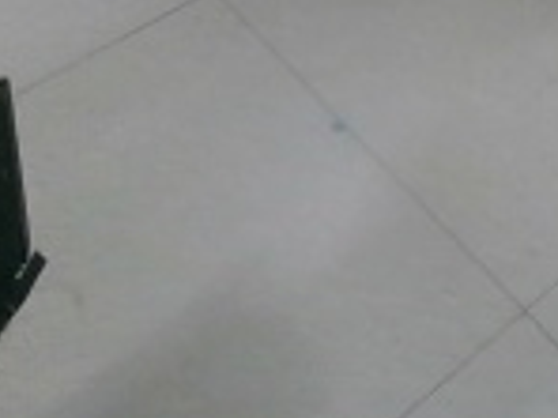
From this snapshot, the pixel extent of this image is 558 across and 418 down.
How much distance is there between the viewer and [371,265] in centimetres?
14.8

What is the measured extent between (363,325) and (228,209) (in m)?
0.033

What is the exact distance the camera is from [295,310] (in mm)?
143

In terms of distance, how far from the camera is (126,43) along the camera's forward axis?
0.168 m

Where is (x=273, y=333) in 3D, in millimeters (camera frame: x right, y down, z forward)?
(-1, 21, 141)

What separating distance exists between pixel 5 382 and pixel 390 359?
0.064 meters

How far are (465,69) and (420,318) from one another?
0.189ft

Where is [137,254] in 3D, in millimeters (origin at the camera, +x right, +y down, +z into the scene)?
(-25, 8, 145)

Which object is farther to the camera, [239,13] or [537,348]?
[239,13]

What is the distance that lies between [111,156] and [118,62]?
0.074 ft

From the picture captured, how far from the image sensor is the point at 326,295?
0.475 ft

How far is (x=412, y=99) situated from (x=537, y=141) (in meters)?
0.026

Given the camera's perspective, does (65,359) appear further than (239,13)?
No

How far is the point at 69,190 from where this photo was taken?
150 millimetres

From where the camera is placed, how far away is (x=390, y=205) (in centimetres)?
15.5

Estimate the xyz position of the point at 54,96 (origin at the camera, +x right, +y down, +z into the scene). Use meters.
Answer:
(-0.044, -0.022, 0.160)

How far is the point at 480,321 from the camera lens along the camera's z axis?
14.5 cm

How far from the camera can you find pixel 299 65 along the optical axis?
6.65 inches

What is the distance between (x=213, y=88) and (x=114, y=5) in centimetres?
2.9

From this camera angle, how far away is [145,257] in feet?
0.476
